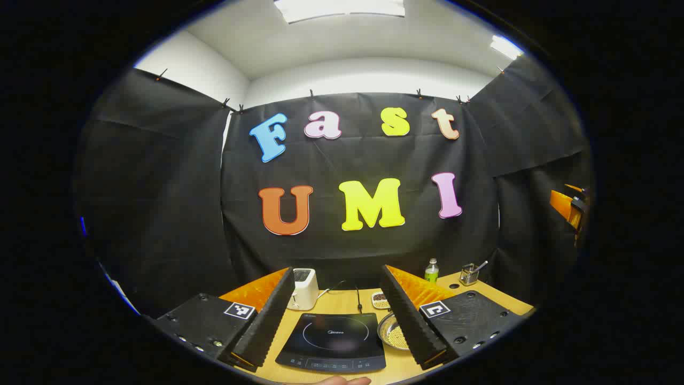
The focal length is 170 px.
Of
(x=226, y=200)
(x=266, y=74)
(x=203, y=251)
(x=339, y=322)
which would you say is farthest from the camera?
(x=266, y=74)

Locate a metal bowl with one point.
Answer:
(395, 332)

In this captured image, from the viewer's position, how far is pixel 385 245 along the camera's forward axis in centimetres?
84.8

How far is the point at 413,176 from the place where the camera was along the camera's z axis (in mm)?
895

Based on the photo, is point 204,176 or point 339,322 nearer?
point 339,322

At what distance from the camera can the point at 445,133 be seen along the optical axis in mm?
906

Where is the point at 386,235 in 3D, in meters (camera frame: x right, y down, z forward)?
(0.246, 0.236, 0.860)

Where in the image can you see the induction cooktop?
(332, 341)

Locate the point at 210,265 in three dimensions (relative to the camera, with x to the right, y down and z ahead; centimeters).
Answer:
(-68.2, 41.9, 64.0)

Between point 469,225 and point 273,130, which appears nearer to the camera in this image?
point 469,225

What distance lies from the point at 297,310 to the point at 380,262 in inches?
19.91

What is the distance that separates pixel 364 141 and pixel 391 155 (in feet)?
0.605

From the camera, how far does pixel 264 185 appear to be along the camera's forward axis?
916 millimetres

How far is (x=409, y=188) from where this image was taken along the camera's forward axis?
891 millimetres

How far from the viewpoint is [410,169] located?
2.973 feet

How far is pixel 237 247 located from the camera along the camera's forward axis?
2.770 ft

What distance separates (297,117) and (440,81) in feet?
5.639

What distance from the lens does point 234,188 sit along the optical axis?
35.23 inches

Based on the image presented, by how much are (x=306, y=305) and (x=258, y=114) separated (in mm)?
1265
